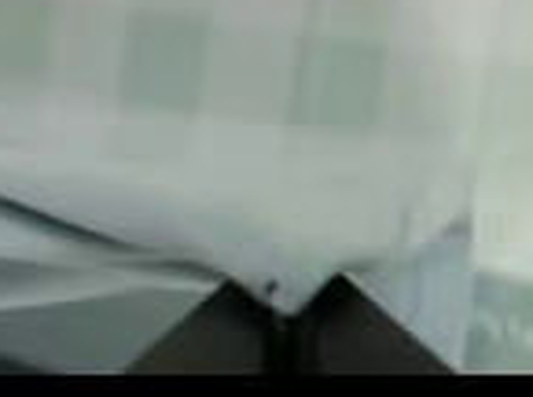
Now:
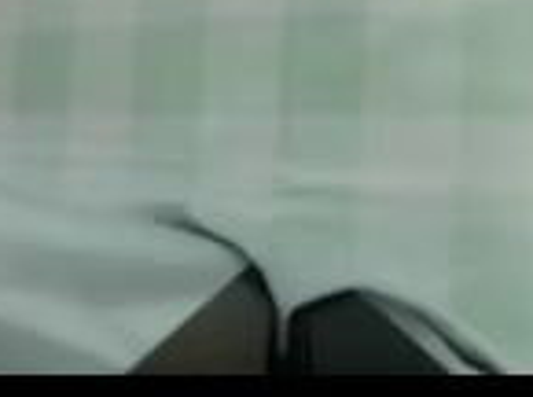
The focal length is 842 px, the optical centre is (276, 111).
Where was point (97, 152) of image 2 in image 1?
out of view
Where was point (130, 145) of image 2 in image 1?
out of view
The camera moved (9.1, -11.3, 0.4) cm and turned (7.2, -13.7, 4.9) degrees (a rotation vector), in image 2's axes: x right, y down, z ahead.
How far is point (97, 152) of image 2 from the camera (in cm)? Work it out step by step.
Match in image 1: out of view, so can't triangulate
Depth: about 41.7 cm
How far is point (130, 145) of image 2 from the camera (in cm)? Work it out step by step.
Match in image 1: out of view, so can't triangulate
Depth: about 40.7 cm
